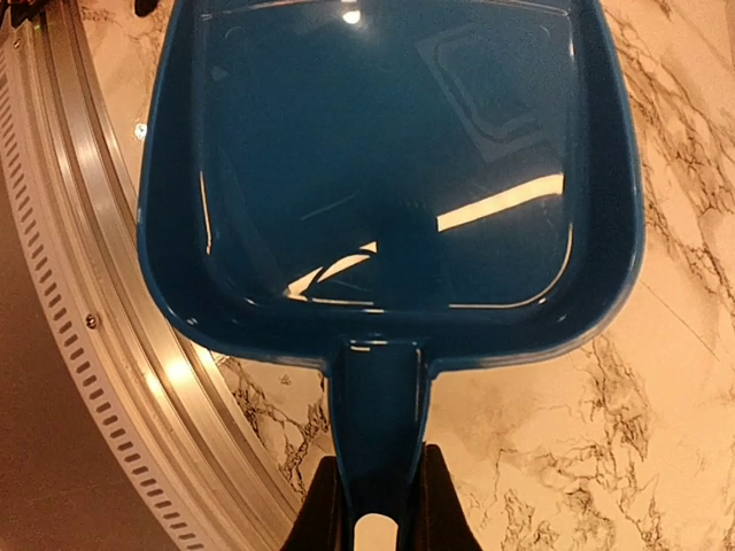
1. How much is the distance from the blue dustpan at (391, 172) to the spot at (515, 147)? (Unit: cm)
3.5 cm
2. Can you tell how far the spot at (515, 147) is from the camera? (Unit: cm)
9.7 cm
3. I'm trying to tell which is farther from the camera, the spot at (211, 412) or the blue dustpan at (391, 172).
the spot at (211, 412)
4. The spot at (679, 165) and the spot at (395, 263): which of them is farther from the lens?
the spot at (679, 165)
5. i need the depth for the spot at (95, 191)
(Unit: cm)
22.6 cm
